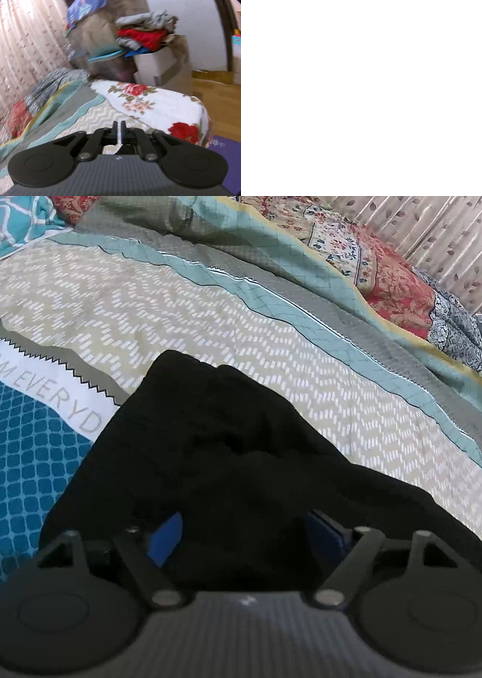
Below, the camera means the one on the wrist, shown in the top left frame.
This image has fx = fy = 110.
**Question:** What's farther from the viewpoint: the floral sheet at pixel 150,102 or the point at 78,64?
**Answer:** The point at 78,64.

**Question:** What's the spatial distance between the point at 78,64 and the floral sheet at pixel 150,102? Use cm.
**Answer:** Roughly 99.4cm.

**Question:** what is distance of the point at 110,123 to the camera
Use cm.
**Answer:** Roughly 32.2cm.

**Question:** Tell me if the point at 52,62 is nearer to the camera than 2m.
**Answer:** Yep.

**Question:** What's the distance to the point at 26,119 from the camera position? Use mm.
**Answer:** Roughly 564mm.

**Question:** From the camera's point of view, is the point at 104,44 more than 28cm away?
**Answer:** Yep.

